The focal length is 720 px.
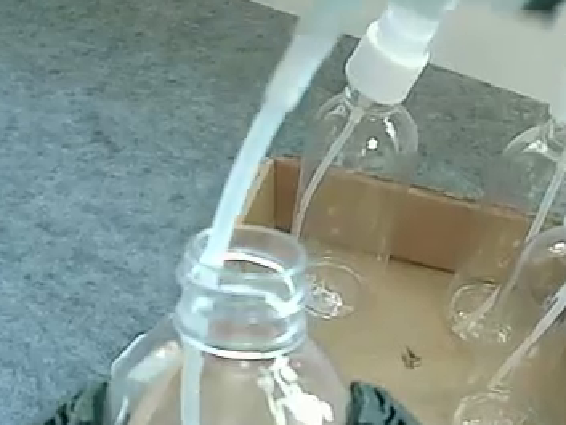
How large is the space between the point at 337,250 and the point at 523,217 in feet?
0.241

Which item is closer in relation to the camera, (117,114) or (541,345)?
(541,345)

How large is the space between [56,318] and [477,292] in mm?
181

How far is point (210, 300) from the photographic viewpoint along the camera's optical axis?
0.337ft

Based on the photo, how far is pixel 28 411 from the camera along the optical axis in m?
0.261

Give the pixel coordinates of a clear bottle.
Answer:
(231,363)

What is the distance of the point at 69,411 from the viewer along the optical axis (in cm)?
10.8

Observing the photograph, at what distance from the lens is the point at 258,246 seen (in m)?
0.106

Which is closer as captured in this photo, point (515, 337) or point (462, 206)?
point (515, 337)

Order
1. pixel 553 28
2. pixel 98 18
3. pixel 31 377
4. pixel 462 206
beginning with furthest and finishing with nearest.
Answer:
pixel 98 18
pixel 553 28
pixel 462 206
pixel 31 377

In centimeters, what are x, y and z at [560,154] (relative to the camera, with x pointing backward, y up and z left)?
(-25.0, 1.9, -9.3)

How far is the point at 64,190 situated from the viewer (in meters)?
0.356

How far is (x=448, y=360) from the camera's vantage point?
297mm

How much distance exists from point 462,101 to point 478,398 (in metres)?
0.224

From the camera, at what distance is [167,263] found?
1.067 ft

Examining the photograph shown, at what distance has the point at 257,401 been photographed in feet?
0.352

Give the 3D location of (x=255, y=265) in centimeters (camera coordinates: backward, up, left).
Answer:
(-10.5, -0.8, 0.4)

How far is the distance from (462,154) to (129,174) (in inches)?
7.25
